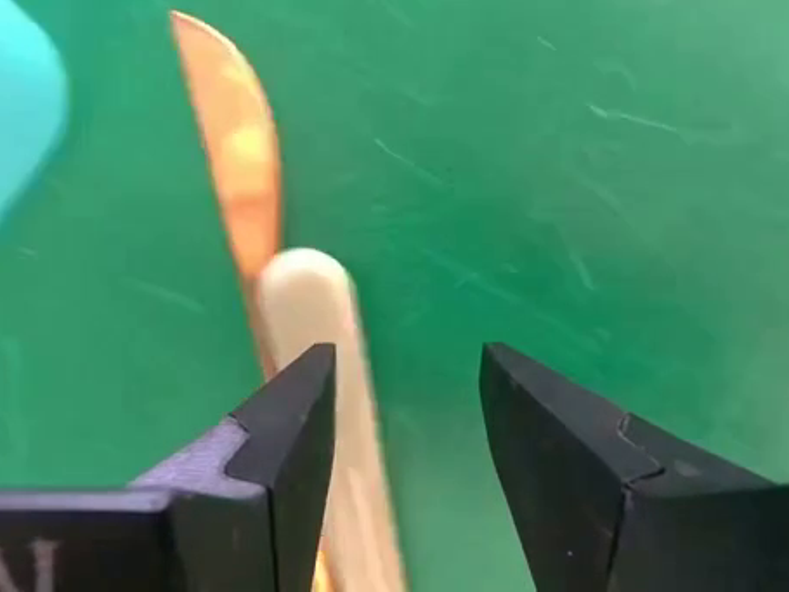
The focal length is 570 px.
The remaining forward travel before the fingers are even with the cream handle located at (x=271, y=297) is 2 cm.
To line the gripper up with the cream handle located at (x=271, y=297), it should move 3 cm to the left and 1 cm up.
